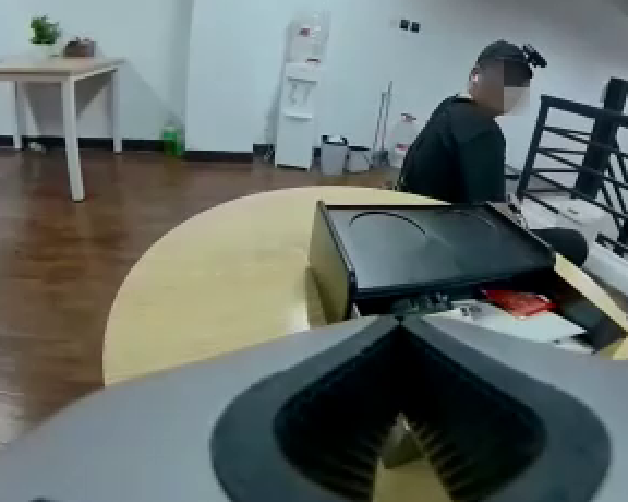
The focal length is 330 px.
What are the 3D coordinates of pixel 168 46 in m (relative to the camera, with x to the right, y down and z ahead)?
(-1.185, -1.451, 2.173)

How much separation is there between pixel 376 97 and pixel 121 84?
2119mm

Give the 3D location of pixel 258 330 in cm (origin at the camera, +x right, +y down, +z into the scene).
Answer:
(-5.2, 7.5, 32.6)

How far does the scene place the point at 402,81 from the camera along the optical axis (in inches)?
102.65

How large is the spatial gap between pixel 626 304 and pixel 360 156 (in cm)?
216.3

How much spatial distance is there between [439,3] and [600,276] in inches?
102.68

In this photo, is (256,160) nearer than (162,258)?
No

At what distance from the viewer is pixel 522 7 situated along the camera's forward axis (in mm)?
2257

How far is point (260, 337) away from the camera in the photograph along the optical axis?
320mm

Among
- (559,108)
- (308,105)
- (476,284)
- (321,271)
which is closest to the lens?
(476,284)

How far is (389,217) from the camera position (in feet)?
1.21

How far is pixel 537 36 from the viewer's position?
7.970ft

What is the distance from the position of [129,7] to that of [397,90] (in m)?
2.32

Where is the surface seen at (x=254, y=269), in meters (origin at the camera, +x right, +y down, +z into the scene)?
(-0.070, 0.022, 0.401)

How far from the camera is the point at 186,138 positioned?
241.8 centimetres

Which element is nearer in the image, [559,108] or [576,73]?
[559,108]

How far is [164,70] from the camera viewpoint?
2.27 m

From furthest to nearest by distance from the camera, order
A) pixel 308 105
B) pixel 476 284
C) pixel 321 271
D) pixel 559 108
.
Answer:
pixel 308 105, pixel 559 108, pixel 321 271, pixel 476 284

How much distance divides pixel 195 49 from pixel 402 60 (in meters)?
1.74

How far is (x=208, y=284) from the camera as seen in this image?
37.4 centimetres

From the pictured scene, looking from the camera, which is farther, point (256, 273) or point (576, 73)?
point (576, 73)

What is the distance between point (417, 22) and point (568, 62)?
6.819 ft

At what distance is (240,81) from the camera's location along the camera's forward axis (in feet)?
7.41
